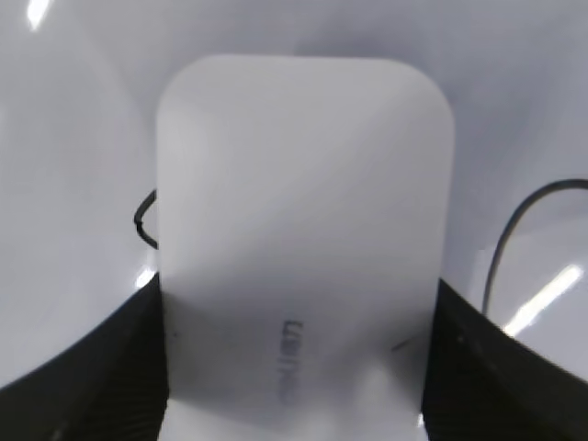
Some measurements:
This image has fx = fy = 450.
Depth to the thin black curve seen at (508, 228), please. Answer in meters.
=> Its depth is about 0.139 m.
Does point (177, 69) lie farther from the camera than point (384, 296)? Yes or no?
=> yes
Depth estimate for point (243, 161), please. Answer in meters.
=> 0.090 m from the camera.
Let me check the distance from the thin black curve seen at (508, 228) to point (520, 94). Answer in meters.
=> It's about 0.040 m.
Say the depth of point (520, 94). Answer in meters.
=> That's 0.126 m.
